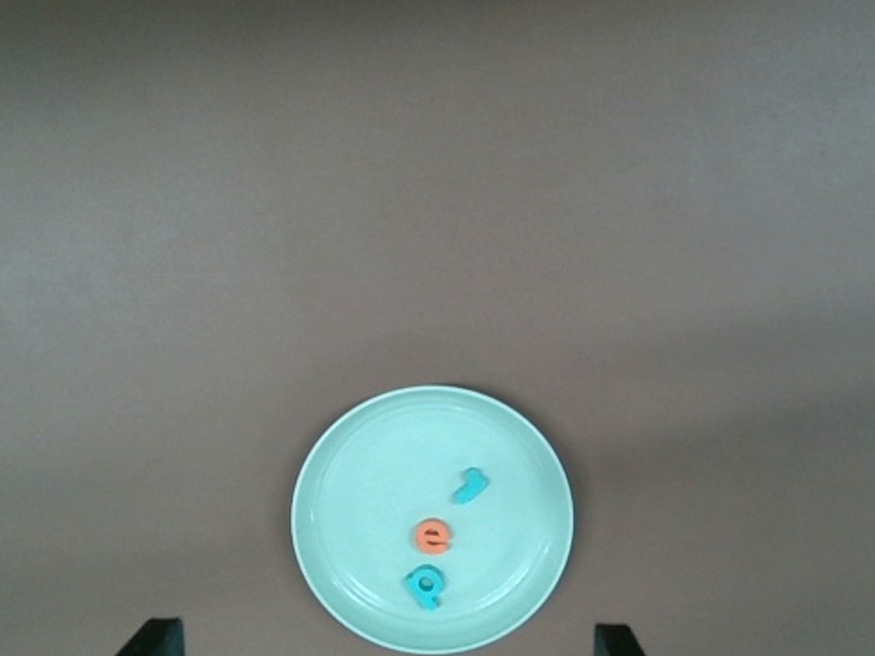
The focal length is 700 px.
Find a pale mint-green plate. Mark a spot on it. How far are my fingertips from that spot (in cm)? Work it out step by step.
Where the fingertips would meet: pixel (395, 639), depth ≈ 16.4 cm
Pale mint-green plate: pixel (390, 462), depth ≈ 50.2 cm
Ahead = object depth − fingertip depth = 50.2 − 16.4 = 33.8 cm
Right of the fingertips ≈ -2.5 cm
Down from the fingertips ≈ -0.4 cm
Straight-line distance = √(ahead² + right² + down²) = √(33.8² + (-2.5)² + (-0.4)²) = 33.9 cm
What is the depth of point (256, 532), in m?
0.52
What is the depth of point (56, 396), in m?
0.50
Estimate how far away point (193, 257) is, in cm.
48.3
